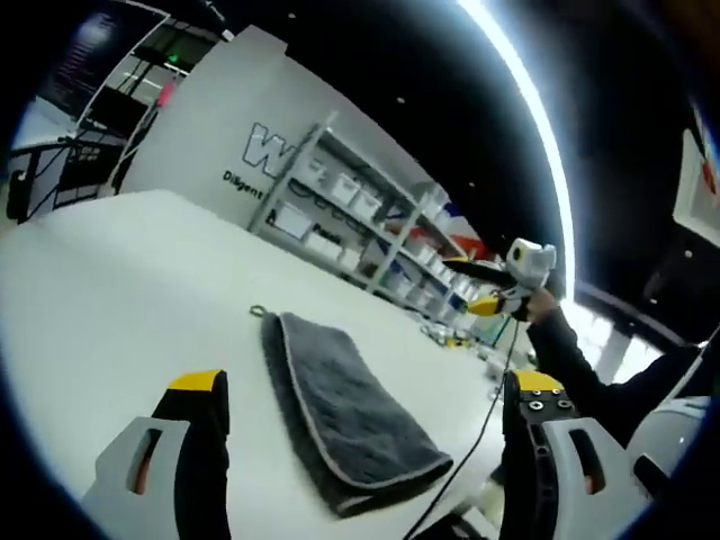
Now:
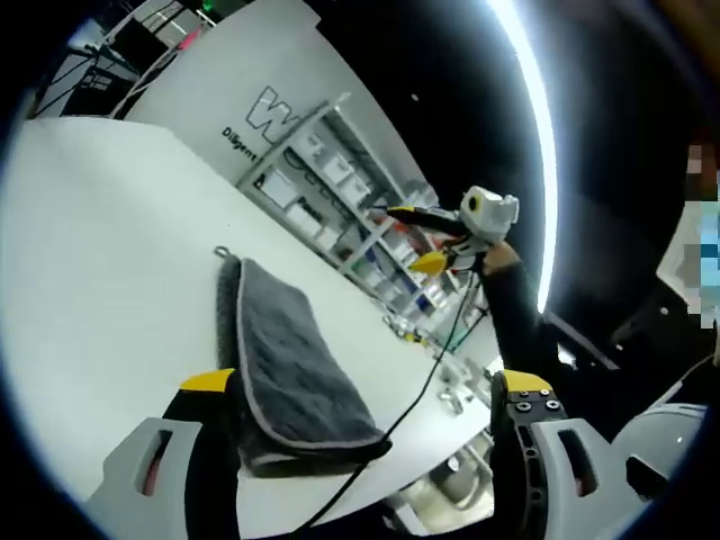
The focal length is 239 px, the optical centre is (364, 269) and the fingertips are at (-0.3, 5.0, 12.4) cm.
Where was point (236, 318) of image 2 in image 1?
[292, 381]
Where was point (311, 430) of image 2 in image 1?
[383, 470]
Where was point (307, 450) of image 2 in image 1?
[383, 488]
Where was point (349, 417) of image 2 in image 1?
[413, 448]
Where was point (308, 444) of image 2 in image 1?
[383, 483]
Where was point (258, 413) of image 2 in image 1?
[335, 467]
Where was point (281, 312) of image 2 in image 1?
[330, 360]
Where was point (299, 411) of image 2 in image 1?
[369, 456]
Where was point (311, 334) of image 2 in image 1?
[362, 374]
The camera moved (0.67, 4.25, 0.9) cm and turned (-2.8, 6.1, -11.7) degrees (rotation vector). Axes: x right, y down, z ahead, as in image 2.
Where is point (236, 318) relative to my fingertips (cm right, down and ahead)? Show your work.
In image 1: (292, 381)
Lens distortion: too large to triangulate
Depth ≈ 23.2 cm
Right of the camera ≈ -14.0 cm
Down from the camera ≈ 5.5 cm
Offset = (right, down, depth) - fingertips = (-14.0, 5.5, 23.2) - (-0.3, 5.0, 12.4) = (-13.7, 0.5, 10.8) cm
Would the fingertips close on that exact spot? no
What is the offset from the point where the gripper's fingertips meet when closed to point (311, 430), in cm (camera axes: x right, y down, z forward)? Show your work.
In image 1: (383, 470)
Lens distortion: too large to triangulate
Depth ≈ 15.9 cm
Right of the camera ≈ -4.4 cm
Down from the camera ≈ 13.1 cm
Offset = (right, down, depth) - fingertips = (-4.4, 13.1, 15.9) - (-0.3, 5.0, 12.4) = (-4.1, 8.1, 3.5) cm
Would the fingertips close on that exact spot? no
